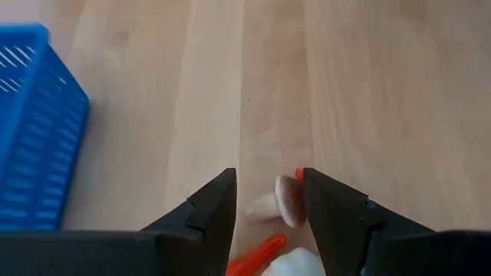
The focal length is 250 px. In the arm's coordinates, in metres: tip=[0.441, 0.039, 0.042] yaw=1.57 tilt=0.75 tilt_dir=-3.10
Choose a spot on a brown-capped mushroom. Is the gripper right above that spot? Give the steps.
Brown-capped mushroom: pixel (280, 201)
Where the gripper would land: (268, 197)
Gap right in the image ≈ 0.005 m
Gap up in the image ≈ -0.004 m
Image right, in the arm's axes = (cos(yaw), sin(yaw)) = (cos(1.57), sin(1.57)) = (0.001, 1.000)
Image up, in the arm's axes = (-sin(yaw), cos(yaw)) = (-1.000, 0.001)
Move = gap right · image right + gap up · image up = 0.005 · (0.001, 1.000) + (-0.004) · (-1.000, 0.001) = (0.004, 0.005) m
Goal = tip + move = (0.441, 0.039) + (0.004, 0.005) = (0.445, 0.044) m
Length of the move = √(0.004² + 0.005²) = 0.006 m
Lined up (within 0.02 m)? 0.006 < 0.02, so yes
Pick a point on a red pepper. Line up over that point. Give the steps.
Red pepper: pixel (257, 257)
Where the gripper would land: (268, 197)
Gap right in the image ≈ -0.007 m
Gap up in the image ≈ -0.031 m
Image right, in the arm's axes = (cos(yaw), sin(yaw)) = (cos(1.57), sin(1.57)) = (0.001, 1.000)
Image up, in the arm's axes = (-sin(yaw), cos(yaw)) = (-1.000, 0.001)
Move = gap right · image right + gap up · image up = -0.007 · (0.001, 1.000) + (-0.031) · (-1.000, 0.001) = (0.031, -0.007) m
Goal = tip + move = (0.441, 0.039) + (0.031, -0.007) = (0.472, 0.032) m
Length of the move = √(0.031² + (-0.007)²) = 0.032 m
Lined up to begin with (within 0.02 m)? 0.032 ≥ 0.02, so no
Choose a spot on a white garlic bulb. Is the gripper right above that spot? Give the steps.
White garlic bulb: pixel (298, 264)
Where the gripper would land: (268, 197)
Gap right in the image ≈ 0.013 m
Gap up in the image ≈ -0.033 m
Image right, in the arm's axes = (cos(yaw), sin(yaw)) = (cos(1.57), sin(1.57)) = (0.001, 1.000)
Image up, in the arm's axes = (-sin(yaw), cos(yaw)) = (-1.000, 0.001)
Move = gap right · image right + gap up · image up = 0.013 · (0.001, 1.000) + (-0.033) · (-1.000, 0.001) = (0.033, 0.013) m
Goal = tip + move = (0.441, 0.039) + (0.033, 0.013) = (0.474, 0.052) m
Length of the move = √(0.033² + 0.013²) = 0.035 m
Lined up (within 0.02 m)? 0.035 ≥ 0.02, so no
